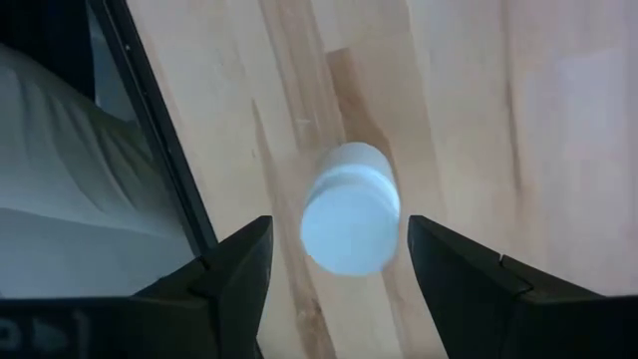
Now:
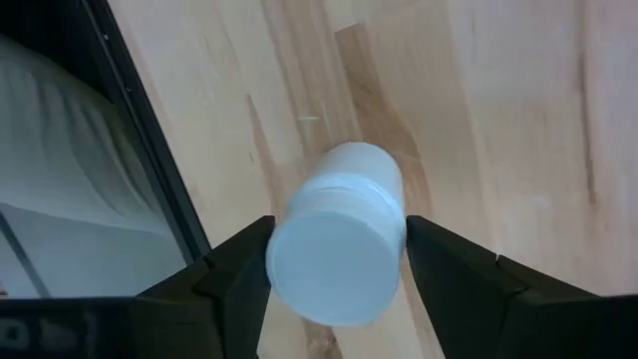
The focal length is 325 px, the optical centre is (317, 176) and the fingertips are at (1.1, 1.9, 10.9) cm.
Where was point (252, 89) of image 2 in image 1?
[256, 94]
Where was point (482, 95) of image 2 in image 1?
[439, 107]
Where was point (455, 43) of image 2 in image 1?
[418, 66]
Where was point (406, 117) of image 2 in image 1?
[381, 122]
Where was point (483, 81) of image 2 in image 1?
[439, 96]
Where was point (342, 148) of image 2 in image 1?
[346, 147]
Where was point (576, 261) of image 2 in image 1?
[509, 234]
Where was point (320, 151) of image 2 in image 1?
[312, 148]
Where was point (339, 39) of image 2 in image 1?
[329, 59]
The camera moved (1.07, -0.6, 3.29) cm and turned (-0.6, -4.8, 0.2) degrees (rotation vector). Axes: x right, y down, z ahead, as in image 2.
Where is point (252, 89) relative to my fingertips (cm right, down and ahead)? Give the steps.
Match in image 1: (256, 94)
Lens distortion: small
Corrected for the turn = (256, 94) rotated by (0.6, 4.8, -0.2) degrees = (283, 92)
Disparity in x = 283 - 252 = 31 px
Pixels from centre = 283 - 317 = -34 px
Depth = (focal length * move right - pixels from centre * move ahead) / disparity = (325 * 1.07 - (-34) * 3.29) / 31 = (347.75 - (-111.86)) / 31 = 459.61 / 31 = 14.8 cm
Right of the camera = (x - centre x) * depth / focal length = (252 - 317) * 14.8 / 325 = -3.0 cm
Down from the camera = (y - centre y) * depth / focal length = (89 - 176) * 14.8 / 325 = -4.0 cm
From the fingertips = (right, down, depth) - fingertips = (-3.0, -4.0, 14.8) - (1.1, 1.9, 10.9) = (-4.1, -5.9, 3.9) cm
Between the fingers? no
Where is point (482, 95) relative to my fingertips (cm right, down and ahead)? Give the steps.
Match in image 1: (439, 107)
Lens distortion: small, but the shift is too small to rely on once the turn is undone
Depth by eye ~ 12.5 cm
Right of the camera = (x - centre x) * depth / focal length = (482 - 317) * 12.5 / 325 = 6.3 cm
Down from the camera = (y - centre y) * depth / focal length = (95 - 176) * 12.5 / 325 = -3.1 cm
From the fingertips = (right, down, depth) - fingertips = (6.3, -3.1, 12.5) - (1.1, 1.9, 10.9) = (5.2, -5.0, 1.6) cm
Between the fingers? no
